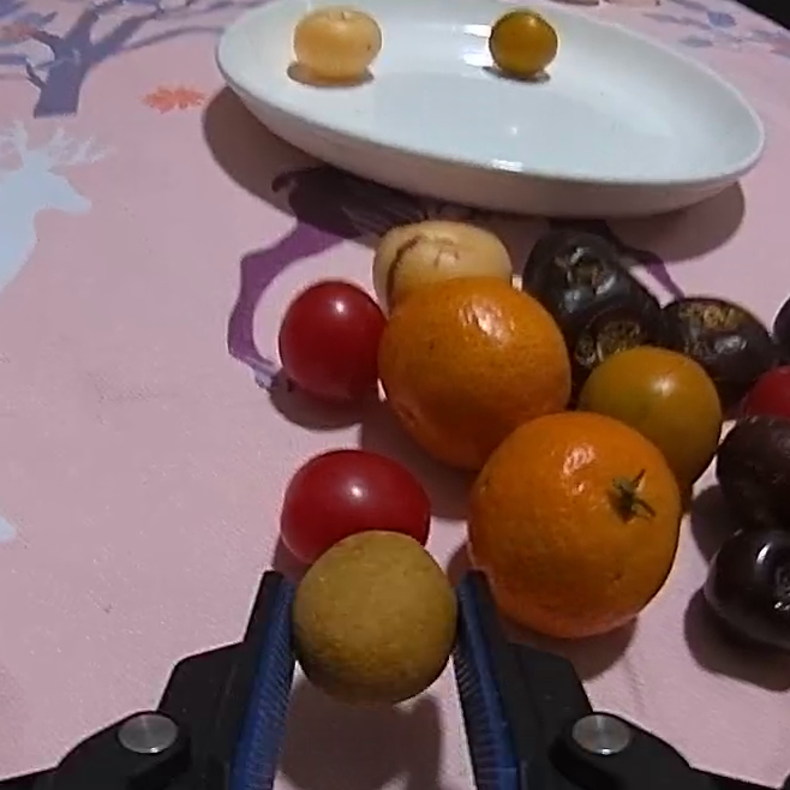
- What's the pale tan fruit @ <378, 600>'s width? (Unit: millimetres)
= 25
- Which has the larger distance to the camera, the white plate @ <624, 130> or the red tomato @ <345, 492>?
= white plate
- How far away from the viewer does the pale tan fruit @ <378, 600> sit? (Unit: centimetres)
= 10.9
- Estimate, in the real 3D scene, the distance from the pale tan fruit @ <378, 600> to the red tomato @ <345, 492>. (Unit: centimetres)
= 4.3
